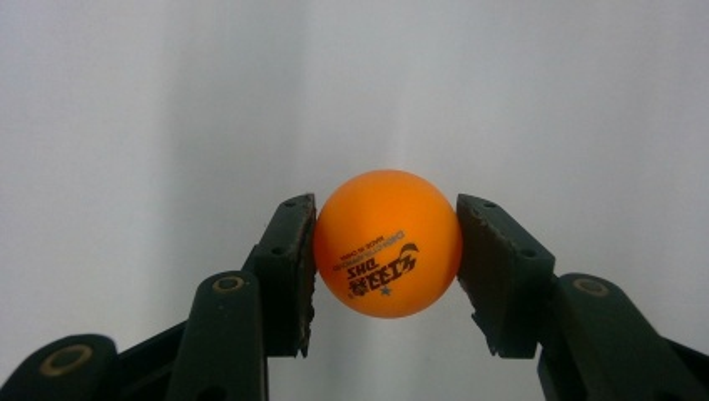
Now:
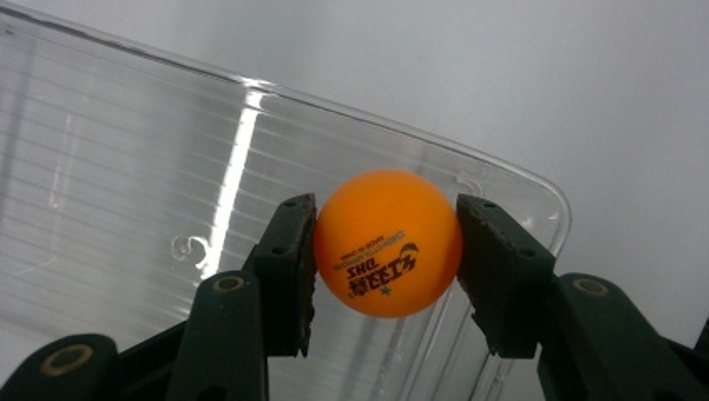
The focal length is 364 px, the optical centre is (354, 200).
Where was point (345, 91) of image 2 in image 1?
out of view
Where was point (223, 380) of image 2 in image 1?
on the gripper
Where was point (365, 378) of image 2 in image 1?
out of view
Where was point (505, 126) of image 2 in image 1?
out of view
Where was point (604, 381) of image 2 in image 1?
on the gripper
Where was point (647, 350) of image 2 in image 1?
on the gripper
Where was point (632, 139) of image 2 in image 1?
out of view
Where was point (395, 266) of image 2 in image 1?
moved
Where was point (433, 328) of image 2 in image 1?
out of view
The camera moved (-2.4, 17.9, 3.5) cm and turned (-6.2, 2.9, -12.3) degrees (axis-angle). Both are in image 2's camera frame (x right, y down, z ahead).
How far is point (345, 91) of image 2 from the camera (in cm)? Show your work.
Same point in image 1: out of view, so can't triangulate
Depth by eye ≈ 17.1 cm
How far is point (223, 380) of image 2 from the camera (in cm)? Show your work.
Same point in image 1: it moves with the camera, so can't triangulate
Depth by eye ≈ 4.5 cm
